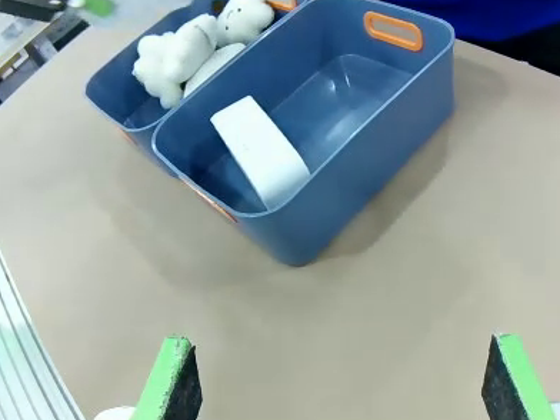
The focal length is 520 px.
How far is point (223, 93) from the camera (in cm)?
54.4
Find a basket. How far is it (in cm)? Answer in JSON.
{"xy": [352, 163], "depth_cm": 43.7}
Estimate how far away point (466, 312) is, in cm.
40.8
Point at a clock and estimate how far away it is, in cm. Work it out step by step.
Pixel: (262, 152)
Opposite edges: (238, 165), (284, 136)
Size in pixels = sqrt((284 - 238)^2 + (165 - 136)^2) = 54 px
True size: about 4.9 cm
Distance = focal length * true size / size in pixels = 520 * 4.9 / 54 = 47.2 cm
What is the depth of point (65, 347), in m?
0.508
